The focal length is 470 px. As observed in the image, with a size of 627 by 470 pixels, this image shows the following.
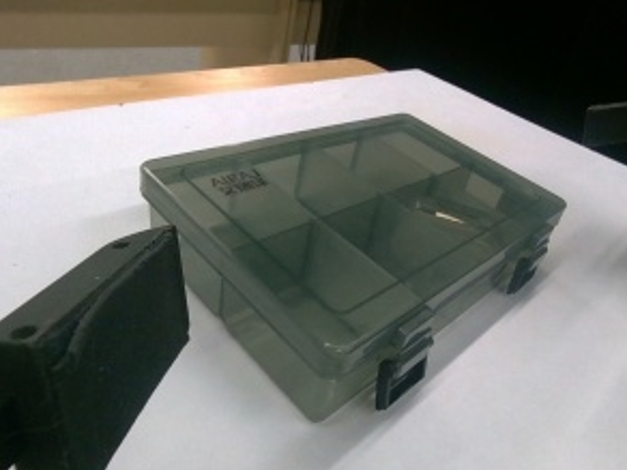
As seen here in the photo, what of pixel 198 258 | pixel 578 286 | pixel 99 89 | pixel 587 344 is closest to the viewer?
pixel 198 258

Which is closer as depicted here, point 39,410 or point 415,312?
point 39,410

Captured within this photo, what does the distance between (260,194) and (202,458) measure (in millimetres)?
109

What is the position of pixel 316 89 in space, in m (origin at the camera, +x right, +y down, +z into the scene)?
(0.005, -0.146, 0.467)

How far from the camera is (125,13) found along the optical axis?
1.385m

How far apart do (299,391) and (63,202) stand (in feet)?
0.550

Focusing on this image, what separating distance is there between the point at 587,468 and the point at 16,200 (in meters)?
0.292

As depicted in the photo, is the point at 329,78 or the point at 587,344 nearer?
the point at 587,344

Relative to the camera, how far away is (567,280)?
0.896 ft

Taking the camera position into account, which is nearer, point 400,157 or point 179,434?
point 179,434

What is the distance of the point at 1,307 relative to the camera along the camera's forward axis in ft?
0.647

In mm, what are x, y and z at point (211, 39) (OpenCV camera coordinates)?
(-331, -647, 1571)

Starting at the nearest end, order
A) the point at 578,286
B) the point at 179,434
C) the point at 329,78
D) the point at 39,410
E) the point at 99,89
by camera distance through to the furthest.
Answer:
1. the point at 39,410
2. the point at 179,434
3. the point at 578,286
4. the point at 99,89
5. the point at 329,78

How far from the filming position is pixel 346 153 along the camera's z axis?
0.274 meters

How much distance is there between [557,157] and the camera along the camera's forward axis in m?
0.434

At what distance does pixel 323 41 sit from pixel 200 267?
141.2cm

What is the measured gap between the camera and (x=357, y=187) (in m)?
0.240

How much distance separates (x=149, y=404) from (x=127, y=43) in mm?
1491

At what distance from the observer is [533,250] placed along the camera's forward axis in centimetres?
23.8

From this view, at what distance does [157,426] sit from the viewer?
0.166 metres

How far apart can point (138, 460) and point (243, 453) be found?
0.109 ft

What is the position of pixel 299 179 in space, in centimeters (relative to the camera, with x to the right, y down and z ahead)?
(-0.6, -2.8, 23.5)

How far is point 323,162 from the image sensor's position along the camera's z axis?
0.254 meters
